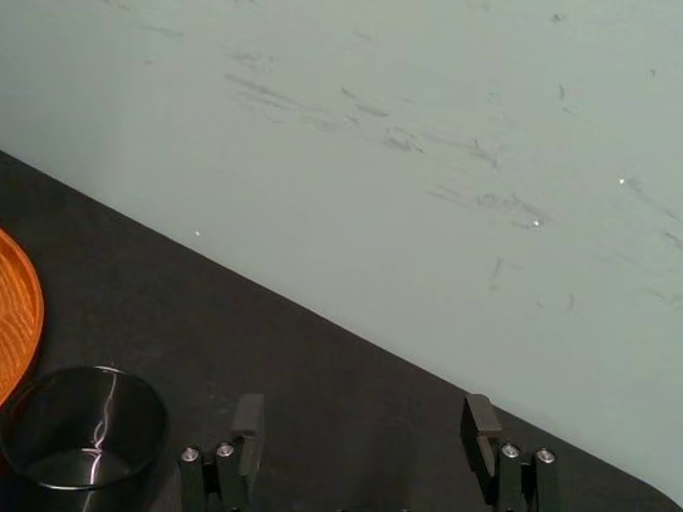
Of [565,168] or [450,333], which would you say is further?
[450,333]

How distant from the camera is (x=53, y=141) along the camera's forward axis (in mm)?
489

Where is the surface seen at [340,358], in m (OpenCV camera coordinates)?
(0.000, 0.083, 0.402)

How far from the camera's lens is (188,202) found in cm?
46.0

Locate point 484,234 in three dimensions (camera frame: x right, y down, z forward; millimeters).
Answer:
(110, -17, 380)

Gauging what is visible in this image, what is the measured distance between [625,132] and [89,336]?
382 millimetres

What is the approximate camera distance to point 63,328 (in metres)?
0.33

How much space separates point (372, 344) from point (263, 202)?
15.7 centimetres

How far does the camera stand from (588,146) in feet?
1.10

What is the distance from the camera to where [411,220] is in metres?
0.40

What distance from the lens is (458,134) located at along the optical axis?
0.36 meters

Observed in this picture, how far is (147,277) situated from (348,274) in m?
0.17

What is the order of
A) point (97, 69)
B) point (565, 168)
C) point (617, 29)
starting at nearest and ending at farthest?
1. point (617, 29)
2. point (565, 168)
3. point (97, 69)

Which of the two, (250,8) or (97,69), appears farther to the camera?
(97,69)

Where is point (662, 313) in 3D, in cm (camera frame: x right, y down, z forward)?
(23.5, 4.2, 35.6)

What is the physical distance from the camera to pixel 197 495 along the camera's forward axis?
0.460 feet

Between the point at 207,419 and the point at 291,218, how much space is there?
18.9 cm

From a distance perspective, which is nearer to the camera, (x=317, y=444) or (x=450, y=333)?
(x=317, y=444)

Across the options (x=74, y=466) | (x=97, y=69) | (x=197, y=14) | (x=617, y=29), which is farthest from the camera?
(x=97, y=69)

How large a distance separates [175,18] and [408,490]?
0.40 metres

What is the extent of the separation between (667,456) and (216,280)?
402 millimetres

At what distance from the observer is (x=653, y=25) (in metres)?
0.30

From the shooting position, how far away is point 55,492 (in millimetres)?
188
